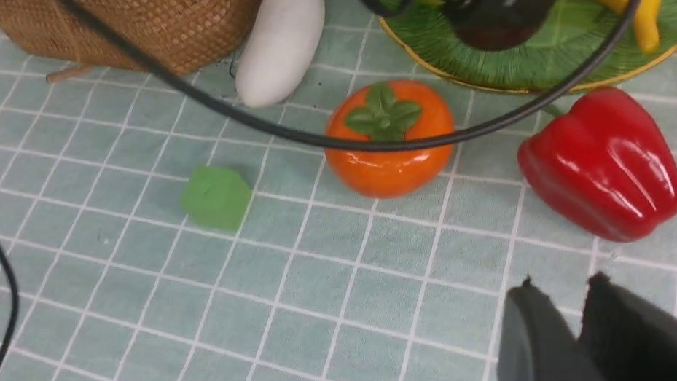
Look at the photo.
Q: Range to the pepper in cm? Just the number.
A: 38.4
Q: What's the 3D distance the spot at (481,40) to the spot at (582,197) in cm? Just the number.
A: 10.9
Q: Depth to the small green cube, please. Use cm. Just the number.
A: 47.1
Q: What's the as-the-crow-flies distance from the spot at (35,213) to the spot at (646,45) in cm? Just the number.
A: 48.7
